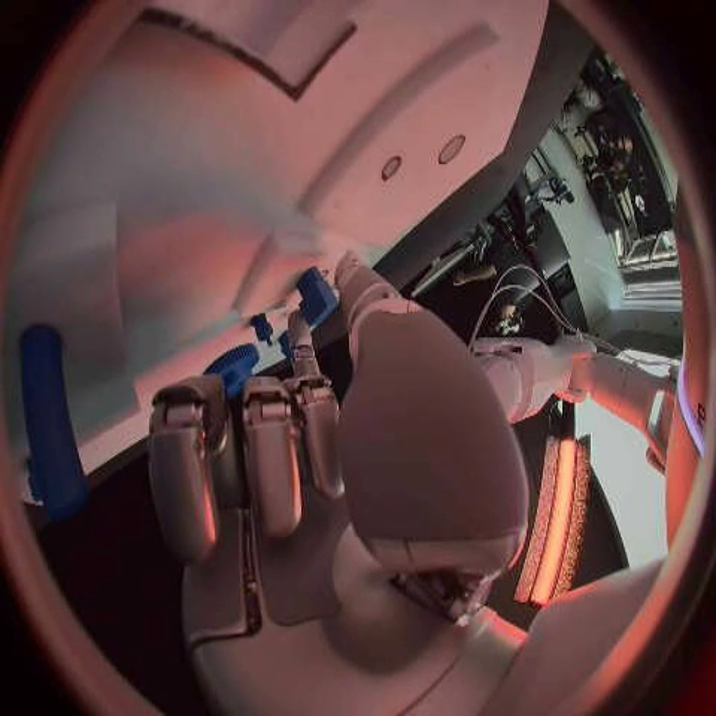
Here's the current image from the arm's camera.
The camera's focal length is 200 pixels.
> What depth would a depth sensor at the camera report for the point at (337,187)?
The depth is 7.7 centimetres.
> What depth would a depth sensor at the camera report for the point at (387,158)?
The depth is 7.7 centimetres.
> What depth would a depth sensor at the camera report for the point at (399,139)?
The depth is 6.8 centimetres.
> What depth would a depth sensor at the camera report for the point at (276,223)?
The depth is 8.0 centimetres.
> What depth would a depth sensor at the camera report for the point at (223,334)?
The depth is 12.7 centimetres.
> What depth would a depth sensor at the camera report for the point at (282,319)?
The depth is 18.8 centimetres.
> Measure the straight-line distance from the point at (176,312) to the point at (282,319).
About 11.7 centimetres.
